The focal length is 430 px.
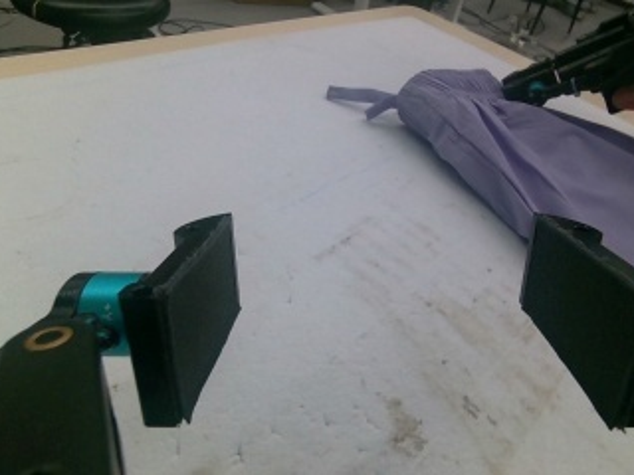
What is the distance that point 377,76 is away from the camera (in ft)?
1.28

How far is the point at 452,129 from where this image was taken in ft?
0.92

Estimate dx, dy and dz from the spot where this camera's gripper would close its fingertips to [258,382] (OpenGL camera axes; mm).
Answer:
(-39, -49, -56)

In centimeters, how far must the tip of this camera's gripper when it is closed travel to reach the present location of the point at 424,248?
13.0

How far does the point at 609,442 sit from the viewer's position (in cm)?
16.8

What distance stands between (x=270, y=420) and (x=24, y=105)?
0.25 meters

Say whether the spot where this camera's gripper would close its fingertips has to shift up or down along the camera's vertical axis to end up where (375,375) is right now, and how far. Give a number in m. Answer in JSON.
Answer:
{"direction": "down", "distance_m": 0.050}

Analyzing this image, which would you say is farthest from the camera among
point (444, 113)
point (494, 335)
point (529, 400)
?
point (444, 113)

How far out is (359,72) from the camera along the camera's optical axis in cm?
38.9

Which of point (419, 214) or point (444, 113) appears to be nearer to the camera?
point (419, 214)

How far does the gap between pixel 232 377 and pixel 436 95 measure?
0.23m

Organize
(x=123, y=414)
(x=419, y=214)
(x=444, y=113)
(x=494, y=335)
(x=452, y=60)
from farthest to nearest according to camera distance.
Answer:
(x=452, y=60), (x=444, y=113), (x=419, y=214), (x=494, y=335), (x=123, y=414)

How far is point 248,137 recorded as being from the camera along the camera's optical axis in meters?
0.29

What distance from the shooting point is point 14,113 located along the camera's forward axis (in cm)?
27.2

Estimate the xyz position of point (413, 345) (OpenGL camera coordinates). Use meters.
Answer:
(0.043, -0.048, -0.190)

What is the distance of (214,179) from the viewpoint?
0.25 m

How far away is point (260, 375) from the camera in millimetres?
172

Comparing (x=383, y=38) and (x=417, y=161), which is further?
(x=383, y=38)

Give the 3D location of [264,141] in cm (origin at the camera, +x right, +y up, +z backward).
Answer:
(-3.4, 6.4, -28.8)

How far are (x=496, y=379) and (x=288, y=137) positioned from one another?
7.81 inches

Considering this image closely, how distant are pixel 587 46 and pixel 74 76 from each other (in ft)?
1.22

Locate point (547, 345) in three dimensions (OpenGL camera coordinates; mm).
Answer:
(111, -52, -199)

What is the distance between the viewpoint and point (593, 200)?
279 millimetres

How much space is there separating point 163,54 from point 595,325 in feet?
1.22

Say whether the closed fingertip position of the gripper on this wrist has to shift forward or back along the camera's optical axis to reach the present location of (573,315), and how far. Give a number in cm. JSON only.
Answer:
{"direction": "back", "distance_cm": 2.8}

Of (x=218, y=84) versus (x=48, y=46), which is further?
(x=48, y=46)

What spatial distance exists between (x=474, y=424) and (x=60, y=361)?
0.512ft
